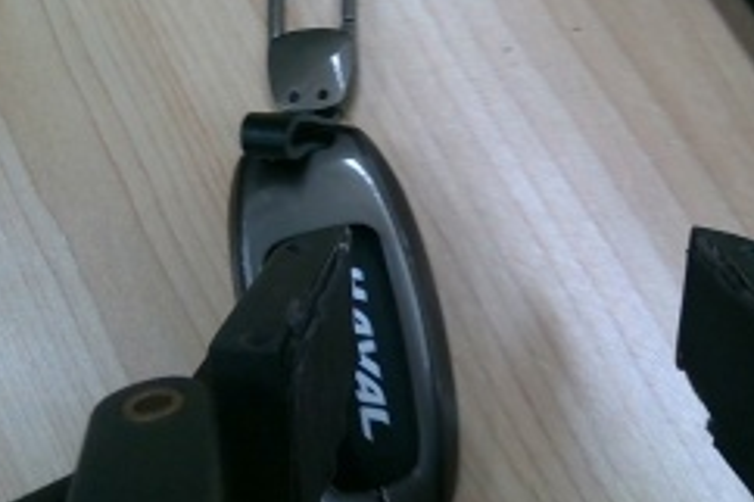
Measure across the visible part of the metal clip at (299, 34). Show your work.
Actual size ≈ 1.9 cm
Opposite edges: (272, 34), (350, 34)
Size in the image = 350 - 272 = 78 px
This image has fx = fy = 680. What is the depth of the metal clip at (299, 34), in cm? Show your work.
Depth = focal length × actual size / size in the image = 680 × 1.9 / 78 = 16.6 cm
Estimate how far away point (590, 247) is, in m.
0.161
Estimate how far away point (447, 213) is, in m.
0.161
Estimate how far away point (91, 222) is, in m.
0.159
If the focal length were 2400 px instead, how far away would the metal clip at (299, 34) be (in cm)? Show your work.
Depth = focal length × actual size / size in the image = 2400 × 1.9 / 78 = 58.5 cm
